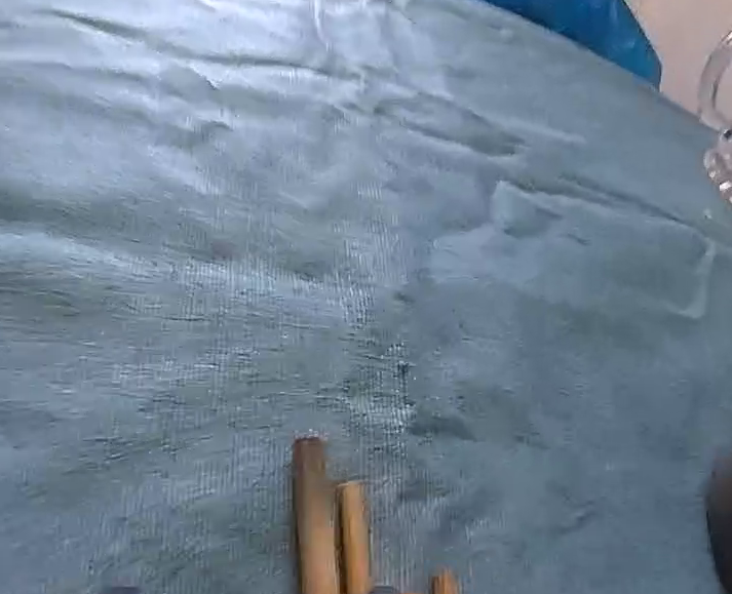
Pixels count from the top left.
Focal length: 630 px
Need depth of the spot at pixel x=13, y=216 from the camera. Answer in mm. Answer: 165 mm
Is it more than 300 mm from the camera to the spot at pixel x=149, y=430? Answer: no
Estimate the true distance between the spot at pixel x=637, y=254 and the spot at pixel x=506, y=590. Answer in mm. Answer: 190 mm
For this image, determine the depth of the spot at pixel x=251, y=467. Answer in mm. Answer: 143 mm
What's the camera's distance to the spot at pixel x=506, y=590, in mm? Answer: 149 mm
Please report the distance between the lens and the spot at pixel x=637, y=254. Answer in mm. Answer: 283 mm
Tell me the distance from the camera to the spot at pixel x=508, y=517. Answer in mm. Answer: 164 mm
